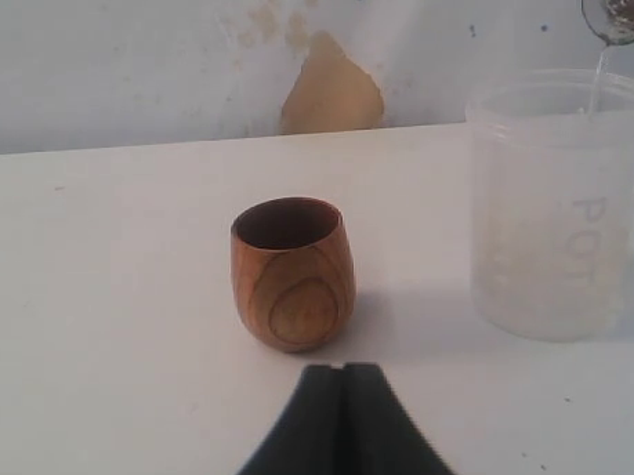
Which sits closer to the camera, the point at (x=4, y=151) or the point at (x=482, y=151), in this frame? Reply in plain English.
Looks like the point at (x=482, y=151).
ok so the point at (x=37, y=387) and the point at (x=343, y=131), which one is further away from the camera in this shot
Reply in plain English.
The point at (x=343, y=131), I'd say.
quick q: the point at (x=147, y=452) farther from cam than the point at (x=539, y=13)?
No
Please estimate how far the point at (x=4, y=151) lies from the point at (x=147, y=452). In centimetres, please. Reply in plain English.
Straight line: 50.7cm.
How far apart, point to point, are the point at (x=539, y=13) and the point at (x=492, y=42) (centimetres)? Reply in plain English.
I get 5.2cm.
